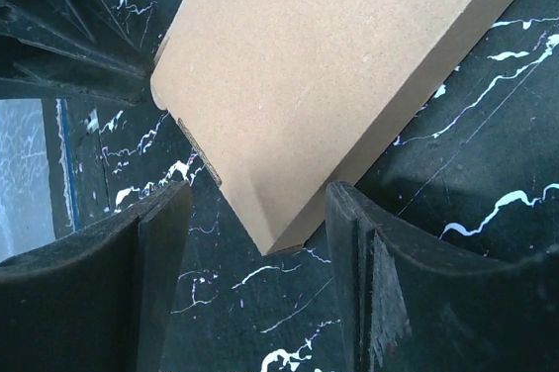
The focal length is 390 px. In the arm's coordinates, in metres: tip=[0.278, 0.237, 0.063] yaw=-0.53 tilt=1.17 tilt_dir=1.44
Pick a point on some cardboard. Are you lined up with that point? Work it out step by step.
Cardboard: pixel (326, 18)
Going straight down, the gripper lands at: (282, 189)
Error right in the picture ~ 0.025 m
Error up in the picture ~ 0.066 m
Picture right, in the arm's axes = (cos(yaw), sin(yaw)) = (cos(-0.53), sin(-0.53)) = (0.863, -0.506)
Picture up, in the arm's axes = (-sin(yaw), cos(yaw)) = (0.506, 0.863)
Move = error right * picture right + error up * picture up = 0.025 * (0.863, -0.506) + 0.066 * (0.506, 0.863) = (0.055, 0.044) m
New position = tip + move = (0.278, 0.237) + (0.055, 0.044) = (0.333, 0.281) m
Distance to move = sqrt(0.055**2 + 0.044**2) = 0.070 m
Lined up (within 0.02 m)? 0.070 >= 0.02, so no
